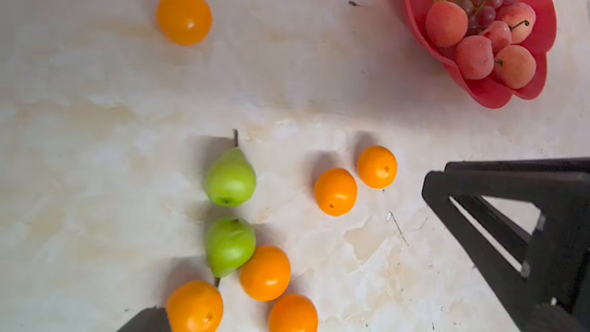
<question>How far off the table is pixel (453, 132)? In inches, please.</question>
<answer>0.0 in</answer>
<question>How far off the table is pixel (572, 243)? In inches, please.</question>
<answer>7.4 in</answer>
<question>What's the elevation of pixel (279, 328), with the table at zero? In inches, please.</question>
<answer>0.9 in</answer>
